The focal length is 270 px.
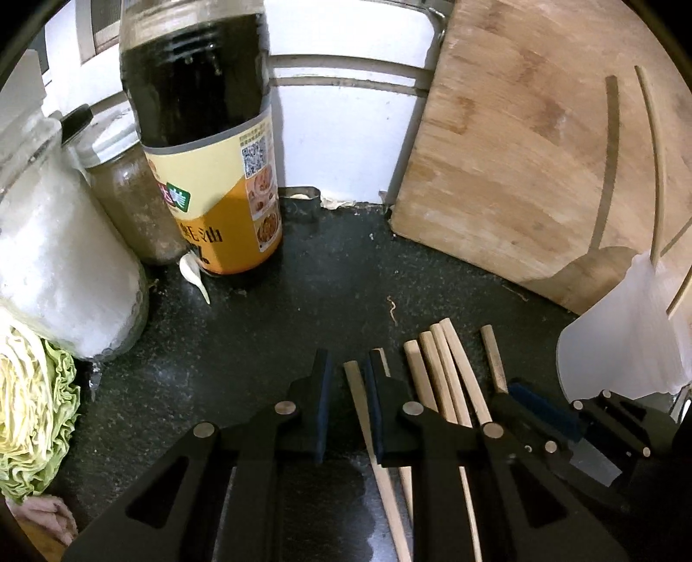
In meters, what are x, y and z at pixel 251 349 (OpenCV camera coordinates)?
(-0.051, 0.034, 0.138)

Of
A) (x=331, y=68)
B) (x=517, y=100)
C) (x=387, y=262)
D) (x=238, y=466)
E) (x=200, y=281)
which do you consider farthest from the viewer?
(x=387, y=262)

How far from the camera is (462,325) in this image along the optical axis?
158 millimetres

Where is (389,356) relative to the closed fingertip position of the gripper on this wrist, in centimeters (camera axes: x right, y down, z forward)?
(2.6, 0.3, 1.4)

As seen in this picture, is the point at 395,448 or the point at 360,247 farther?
the point at 360,247

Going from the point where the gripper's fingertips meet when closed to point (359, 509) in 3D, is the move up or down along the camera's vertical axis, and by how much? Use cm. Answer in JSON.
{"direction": "down", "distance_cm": 7.8}

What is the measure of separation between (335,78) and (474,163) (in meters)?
0.096

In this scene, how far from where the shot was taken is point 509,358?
0.148 meters

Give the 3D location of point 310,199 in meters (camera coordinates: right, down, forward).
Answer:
(-0.023, -0.062, 0.178)

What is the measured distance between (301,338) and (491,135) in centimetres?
15.5

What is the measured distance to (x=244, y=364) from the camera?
13.3 cm

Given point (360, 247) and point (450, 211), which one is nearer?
point (450, 211)

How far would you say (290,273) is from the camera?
0.164 metres

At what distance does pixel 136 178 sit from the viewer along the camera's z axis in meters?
0.094

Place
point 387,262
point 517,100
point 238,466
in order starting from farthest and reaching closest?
point 387,262 → point 517,100 → point 238,466

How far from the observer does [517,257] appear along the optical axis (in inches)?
6.25

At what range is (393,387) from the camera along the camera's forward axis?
94 millimetres

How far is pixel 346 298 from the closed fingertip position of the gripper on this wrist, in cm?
4.1

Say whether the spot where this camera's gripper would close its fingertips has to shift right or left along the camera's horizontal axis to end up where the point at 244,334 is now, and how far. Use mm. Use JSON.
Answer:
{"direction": "left", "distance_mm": 56}

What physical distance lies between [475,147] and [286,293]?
0.460ft

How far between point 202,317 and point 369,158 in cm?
14.8

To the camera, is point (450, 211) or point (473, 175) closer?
point (473, 175)

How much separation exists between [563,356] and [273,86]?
26.4cm

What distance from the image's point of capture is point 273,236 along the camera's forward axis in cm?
14.1

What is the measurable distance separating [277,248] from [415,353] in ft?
0.359

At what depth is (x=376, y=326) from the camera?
0.501ft

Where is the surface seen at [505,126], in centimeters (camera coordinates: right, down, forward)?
(8.7, -8.7, 10.3)
